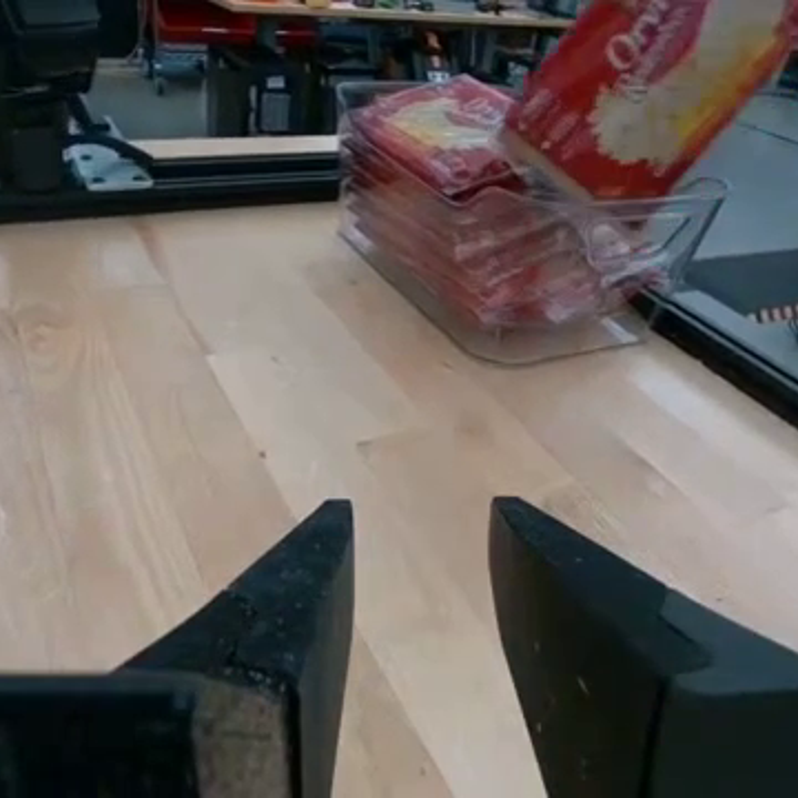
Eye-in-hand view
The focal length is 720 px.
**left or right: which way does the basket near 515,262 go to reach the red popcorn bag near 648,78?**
Right.

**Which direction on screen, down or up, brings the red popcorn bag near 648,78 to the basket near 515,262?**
Down.

